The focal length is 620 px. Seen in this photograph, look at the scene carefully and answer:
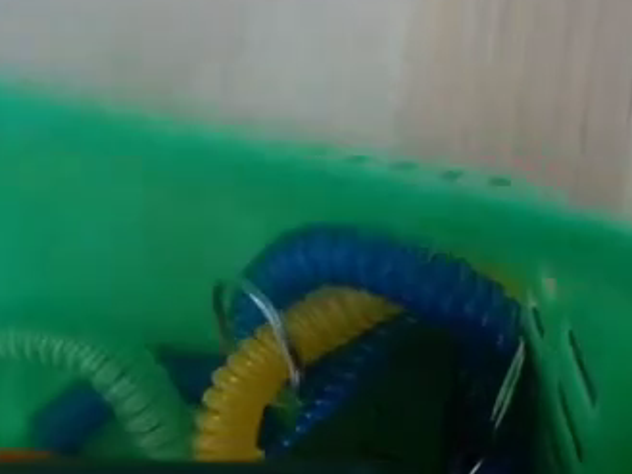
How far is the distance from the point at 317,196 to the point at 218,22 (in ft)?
0.142

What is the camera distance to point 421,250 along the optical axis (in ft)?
0.363

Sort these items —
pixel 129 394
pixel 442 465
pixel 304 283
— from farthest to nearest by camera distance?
pixel 129 394, pixel 304 283, pixel 442 465

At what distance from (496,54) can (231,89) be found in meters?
0.057

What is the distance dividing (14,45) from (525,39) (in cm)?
10.9

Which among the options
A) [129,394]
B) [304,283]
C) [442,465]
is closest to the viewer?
[442,465]

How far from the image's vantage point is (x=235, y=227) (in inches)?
5.33

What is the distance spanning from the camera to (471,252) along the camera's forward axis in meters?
0.122

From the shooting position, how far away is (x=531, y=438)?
0.287 ft

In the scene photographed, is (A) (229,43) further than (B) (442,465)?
Yes

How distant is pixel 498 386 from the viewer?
9.4 centimetres

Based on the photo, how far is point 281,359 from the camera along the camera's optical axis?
0.120 meters

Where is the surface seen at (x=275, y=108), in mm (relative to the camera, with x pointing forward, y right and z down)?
(135, -8, -27)

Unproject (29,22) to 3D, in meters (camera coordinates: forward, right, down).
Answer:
(0.144, -0.060, -0.046)

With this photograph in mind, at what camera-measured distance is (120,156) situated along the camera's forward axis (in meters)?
0.140

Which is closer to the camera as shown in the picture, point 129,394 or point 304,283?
point 304,283

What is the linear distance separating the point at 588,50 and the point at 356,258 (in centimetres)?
6.6

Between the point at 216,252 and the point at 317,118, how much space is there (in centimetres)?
3.6

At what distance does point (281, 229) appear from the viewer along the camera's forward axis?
0.133 metres

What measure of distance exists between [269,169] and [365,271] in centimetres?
3.5

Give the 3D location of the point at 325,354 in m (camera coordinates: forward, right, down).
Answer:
(0.118, 0.002, 0.022)

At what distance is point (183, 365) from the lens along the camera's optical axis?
141 millimetres

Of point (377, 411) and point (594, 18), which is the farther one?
point (594, 18)
